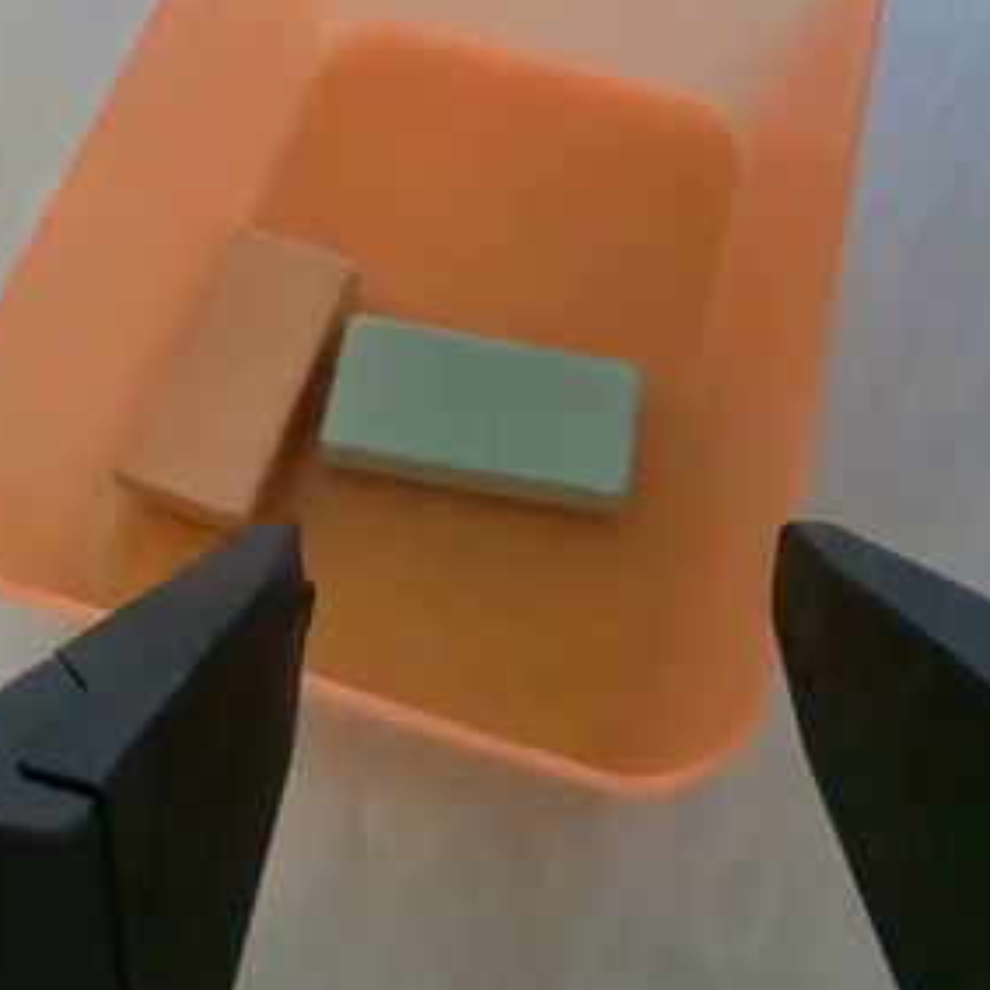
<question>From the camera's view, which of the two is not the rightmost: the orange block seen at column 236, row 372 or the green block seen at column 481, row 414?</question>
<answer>the orange block</answer>
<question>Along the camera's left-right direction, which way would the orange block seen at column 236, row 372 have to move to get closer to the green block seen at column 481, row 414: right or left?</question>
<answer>right</answer>
